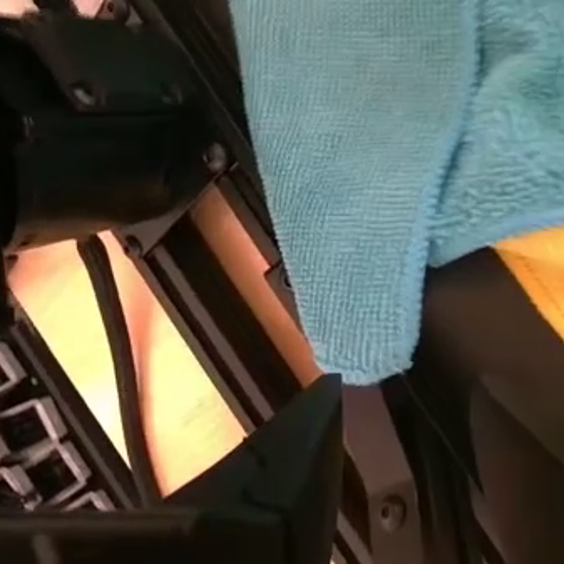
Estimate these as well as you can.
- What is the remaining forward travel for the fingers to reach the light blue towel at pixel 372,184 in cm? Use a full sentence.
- The approach-axis offset between the TCP and the light blue towel at pixel 372,184 is 4 centimeters.
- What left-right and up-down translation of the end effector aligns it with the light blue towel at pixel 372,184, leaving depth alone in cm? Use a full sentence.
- Lining up the fingers on the light blue towel at pixel 372,184 means moving them 1 centimeter left and 4 centimeters up.
